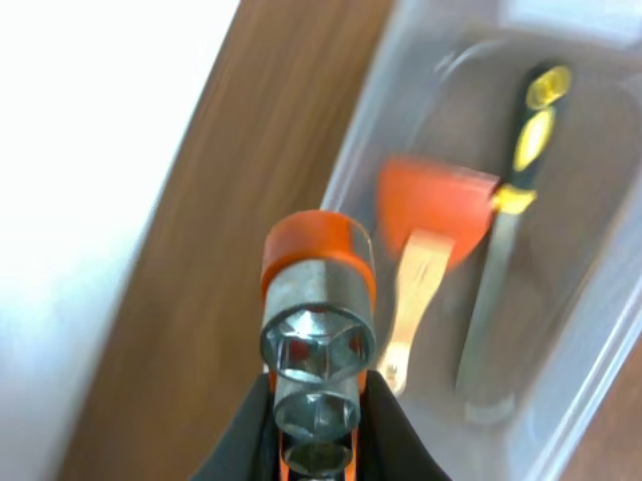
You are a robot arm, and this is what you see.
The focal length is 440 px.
Prompt: Check: the spot at pixel (404, 126) nearer than 23 in to camera?
a) Yes b) No
Response: a

Prompt: What depth does the camera see the spot at pixel (341, 66) at?
a) 15 in b) 10 in
Response: a

Prompt: Of the two, the spot at pixel (199, 144) and the spot at pixel (28, 132), which is closest to the camera?
a) the spot at pixel (199, 144) b) the spot at pixel (28, 132)
Response: b

Prompt: camera-to-spot at pixel (225, 374) minus camera-to-spot at pixel (498, 357)?
a) 5 in b) 2 in c) 3 in
Response: a

